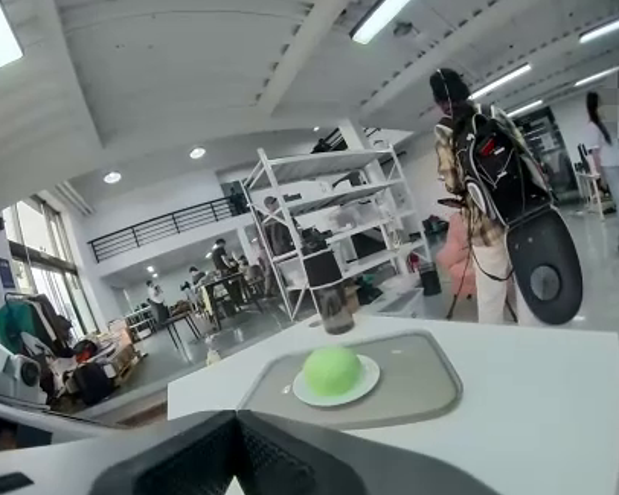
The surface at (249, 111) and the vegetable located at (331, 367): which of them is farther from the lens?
the surface at (249, 111)
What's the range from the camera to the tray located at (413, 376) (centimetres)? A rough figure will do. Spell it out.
thirty-three centimetres
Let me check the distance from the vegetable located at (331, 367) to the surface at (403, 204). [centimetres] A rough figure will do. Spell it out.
three hundred thirty centimetres
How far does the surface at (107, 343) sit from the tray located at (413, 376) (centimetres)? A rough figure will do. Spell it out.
three hundred thirty-seven centimetres
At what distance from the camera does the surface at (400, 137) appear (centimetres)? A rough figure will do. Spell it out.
five hundred twenty-five centimetres
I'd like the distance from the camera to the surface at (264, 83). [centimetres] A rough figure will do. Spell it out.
two hundred forty-five centimetres
